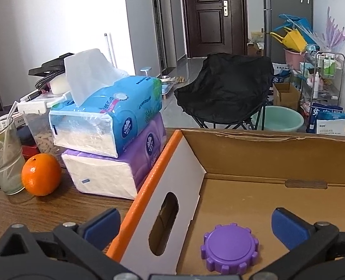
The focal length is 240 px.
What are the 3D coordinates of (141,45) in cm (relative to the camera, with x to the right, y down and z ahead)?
(-38.2, -112.1, 266.3)

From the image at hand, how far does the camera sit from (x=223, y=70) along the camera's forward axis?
4.856 ft

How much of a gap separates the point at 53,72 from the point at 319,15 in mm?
2530

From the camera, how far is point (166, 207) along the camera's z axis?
21.1cm

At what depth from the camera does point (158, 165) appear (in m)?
0.218

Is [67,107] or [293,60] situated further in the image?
[293,60]

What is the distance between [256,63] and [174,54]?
8.044 ft

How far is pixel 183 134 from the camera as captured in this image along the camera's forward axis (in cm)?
28.0

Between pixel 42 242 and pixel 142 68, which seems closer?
pixel 42 242

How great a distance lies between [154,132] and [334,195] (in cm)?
25.4

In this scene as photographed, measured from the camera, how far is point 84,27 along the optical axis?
7.808 ft

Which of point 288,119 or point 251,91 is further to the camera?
point 288,119

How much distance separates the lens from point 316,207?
0.749 ft

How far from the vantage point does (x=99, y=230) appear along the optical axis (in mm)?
111

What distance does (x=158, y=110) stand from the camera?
1.127 feet

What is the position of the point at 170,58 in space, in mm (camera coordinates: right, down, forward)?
(-52, -1277, 3588)

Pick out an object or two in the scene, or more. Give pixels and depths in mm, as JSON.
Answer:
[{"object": "orange", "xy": [41, 174], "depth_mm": 292}, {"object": "purple cap", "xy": [229, 248], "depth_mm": 188}]

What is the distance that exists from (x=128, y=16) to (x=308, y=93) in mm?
1922
